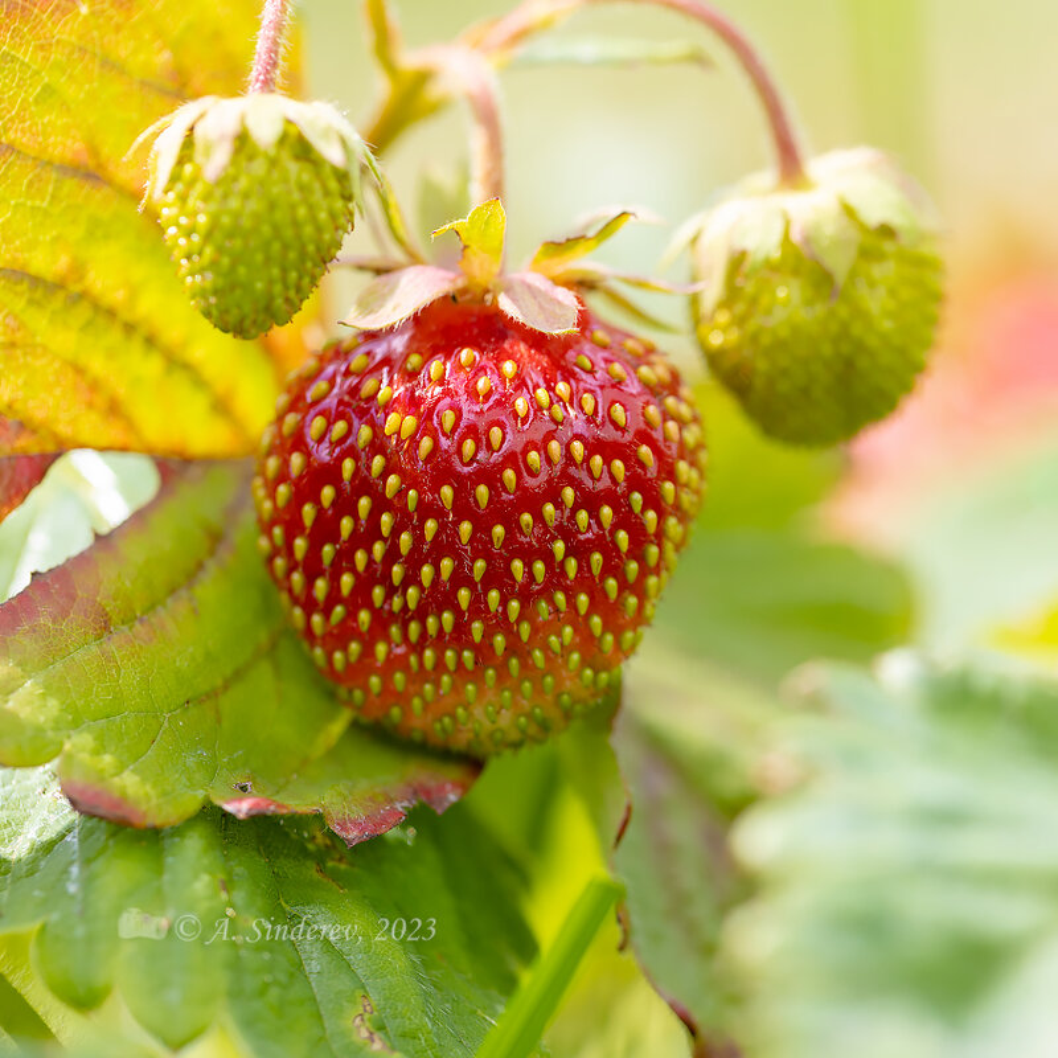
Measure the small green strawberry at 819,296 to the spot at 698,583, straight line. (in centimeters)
Around 4.3 centimeters.
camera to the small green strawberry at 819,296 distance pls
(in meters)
Around 0.096 meters.
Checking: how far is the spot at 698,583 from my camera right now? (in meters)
Around 0.136 meters.
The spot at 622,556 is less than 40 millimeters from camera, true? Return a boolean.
False
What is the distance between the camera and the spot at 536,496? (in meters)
Around 0.084 meters.
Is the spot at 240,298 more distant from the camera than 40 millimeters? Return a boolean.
True
